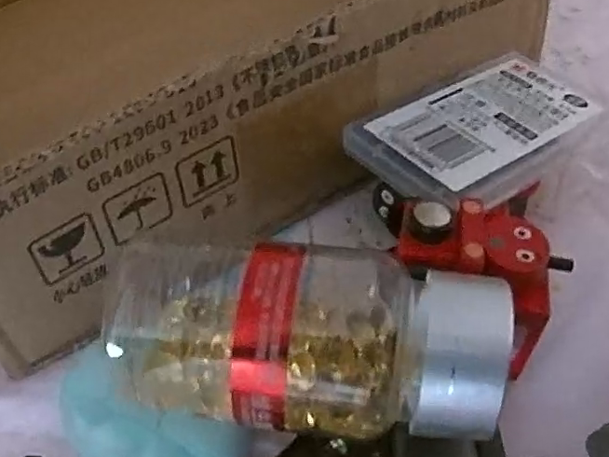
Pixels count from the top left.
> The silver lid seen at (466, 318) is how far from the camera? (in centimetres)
14.7 centimetres.
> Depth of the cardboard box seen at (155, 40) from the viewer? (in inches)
12.1 inches.
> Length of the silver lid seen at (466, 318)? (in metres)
0.037 metres.
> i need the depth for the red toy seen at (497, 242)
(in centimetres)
17.9 centimetres.
